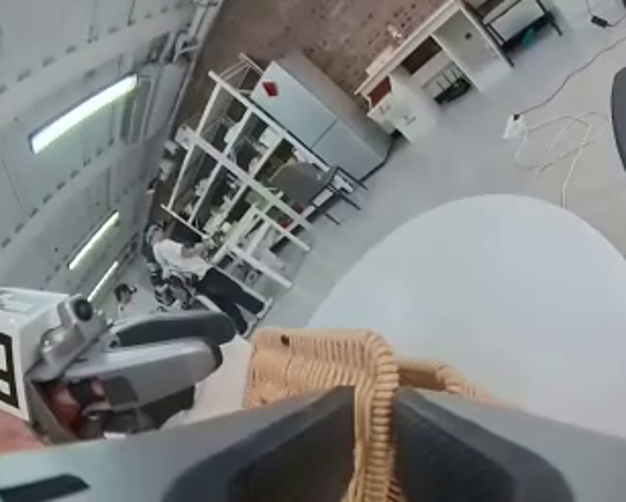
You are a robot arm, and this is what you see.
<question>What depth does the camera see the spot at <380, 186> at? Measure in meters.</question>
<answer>2.864 meters</answer>
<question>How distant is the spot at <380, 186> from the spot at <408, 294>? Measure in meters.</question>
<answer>2.651 meters</answer>
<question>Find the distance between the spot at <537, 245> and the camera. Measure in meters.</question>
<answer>0.219 meters</answer>
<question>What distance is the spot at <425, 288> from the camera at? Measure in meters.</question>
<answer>0.334 meters</answer>
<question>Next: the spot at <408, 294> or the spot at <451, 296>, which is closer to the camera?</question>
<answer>the spot at <451, 296></answer>
